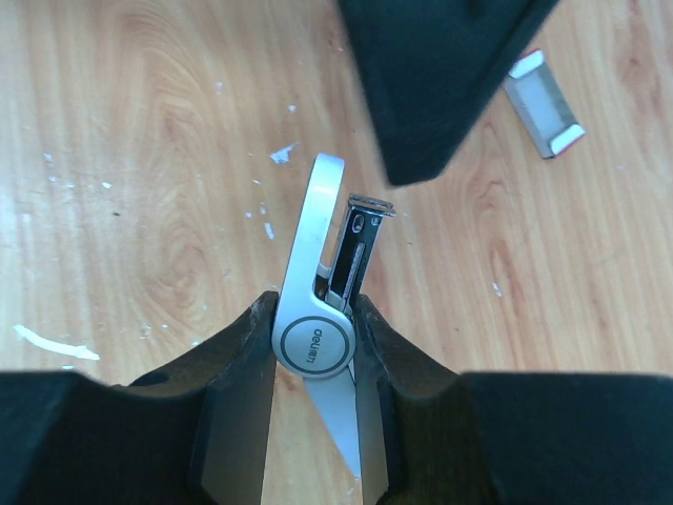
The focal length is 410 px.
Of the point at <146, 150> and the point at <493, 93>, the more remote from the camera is the point at <146, 150>.
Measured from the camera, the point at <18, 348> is 17 cm away.
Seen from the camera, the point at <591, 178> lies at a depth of 31 cm.
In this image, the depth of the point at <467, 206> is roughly 26 cm.
